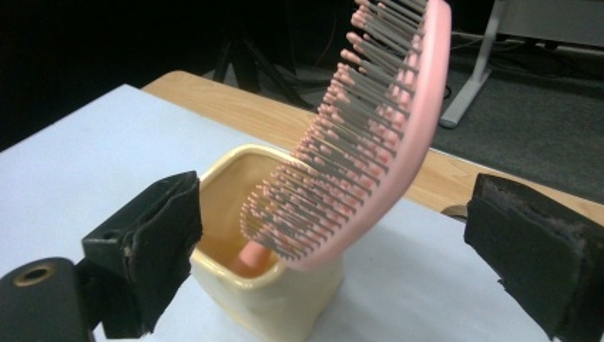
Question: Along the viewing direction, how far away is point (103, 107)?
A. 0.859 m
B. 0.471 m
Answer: B

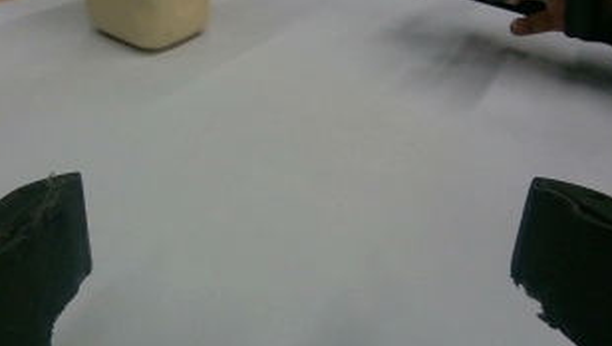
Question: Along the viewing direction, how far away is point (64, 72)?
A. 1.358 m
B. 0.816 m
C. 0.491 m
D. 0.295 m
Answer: D

